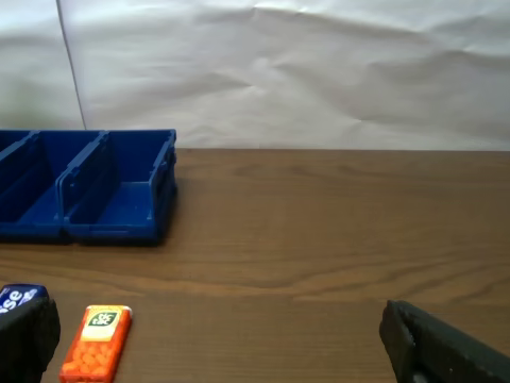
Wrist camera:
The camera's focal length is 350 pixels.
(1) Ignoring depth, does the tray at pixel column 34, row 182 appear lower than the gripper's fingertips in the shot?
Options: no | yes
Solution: no
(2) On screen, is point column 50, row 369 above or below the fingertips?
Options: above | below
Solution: below
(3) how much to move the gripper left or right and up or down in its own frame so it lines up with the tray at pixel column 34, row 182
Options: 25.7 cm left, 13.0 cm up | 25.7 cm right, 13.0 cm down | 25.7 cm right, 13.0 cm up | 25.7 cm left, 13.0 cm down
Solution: 25.7 cm left, 13.0 cm down
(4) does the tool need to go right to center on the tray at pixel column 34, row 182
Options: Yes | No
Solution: No
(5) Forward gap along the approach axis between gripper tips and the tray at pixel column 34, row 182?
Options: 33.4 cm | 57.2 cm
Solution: 33.4 cm
